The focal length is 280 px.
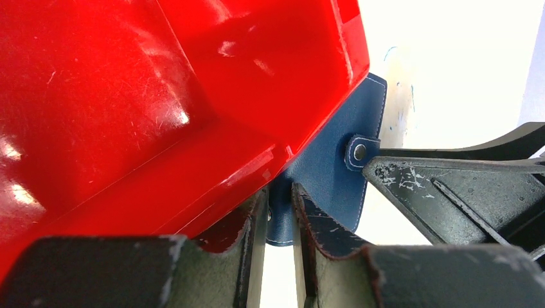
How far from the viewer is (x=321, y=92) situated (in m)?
0.09

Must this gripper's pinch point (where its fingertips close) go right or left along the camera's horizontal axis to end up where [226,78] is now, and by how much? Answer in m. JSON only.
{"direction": "left", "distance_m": 0.020}

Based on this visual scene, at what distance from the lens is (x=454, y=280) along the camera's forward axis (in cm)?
3.2

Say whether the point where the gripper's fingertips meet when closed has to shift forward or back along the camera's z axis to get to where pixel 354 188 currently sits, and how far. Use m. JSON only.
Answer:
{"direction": "forward", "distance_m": 0.028}

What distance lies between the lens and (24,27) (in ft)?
0.28

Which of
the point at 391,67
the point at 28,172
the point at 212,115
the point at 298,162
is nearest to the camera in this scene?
the point at 28,172

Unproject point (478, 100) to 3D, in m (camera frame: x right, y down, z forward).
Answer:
(0.238, -0.063, 0.324)

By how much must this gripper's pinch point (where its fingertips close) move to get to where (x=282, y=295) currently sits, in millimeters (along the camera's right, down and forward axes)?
(3, 73, 30)

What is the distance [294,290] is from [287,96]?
0.466 feet

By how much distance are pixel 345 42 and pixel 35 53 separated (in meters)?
0.10

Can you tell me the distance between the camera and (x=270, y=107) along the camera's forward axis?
104 mm

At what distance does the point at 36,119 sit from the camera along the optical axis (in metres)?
0.09

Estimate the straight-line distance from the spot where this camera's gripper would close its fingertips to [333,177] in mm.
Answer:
37

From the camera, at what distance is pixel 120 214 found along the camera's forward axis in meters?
0.09

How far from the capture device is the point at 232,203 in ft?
0.32

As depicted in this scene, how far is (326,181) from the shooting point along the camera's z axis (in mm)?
162

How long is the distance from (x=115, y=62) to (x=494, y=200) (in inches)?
7.12

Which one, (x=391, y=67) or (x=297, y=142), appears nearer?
(x=297, y=142)

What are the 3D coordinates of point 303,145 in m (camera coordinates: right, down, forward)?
(0.009, -0.003, 0.100)

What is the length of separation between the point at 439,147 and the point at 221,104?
0.25 m

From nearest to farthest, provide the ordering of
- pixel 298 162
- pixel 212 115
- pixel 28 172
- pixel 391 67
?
pixel 28 172
pixel 212 115
pixel 298 162
pixel 391 67

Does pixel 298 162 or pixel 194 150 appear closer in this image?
pixel 194 150

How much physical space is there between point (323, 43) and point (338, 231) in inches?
2.36

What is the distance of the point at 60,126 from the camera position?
0.09 meters

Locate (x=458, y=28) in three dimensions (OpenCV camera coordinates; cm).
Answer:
(17.2, -11.9, 25.9)

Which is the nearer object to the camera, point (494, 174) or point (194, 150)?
point (194, 150)

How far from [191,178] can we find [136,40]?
56 millimetres
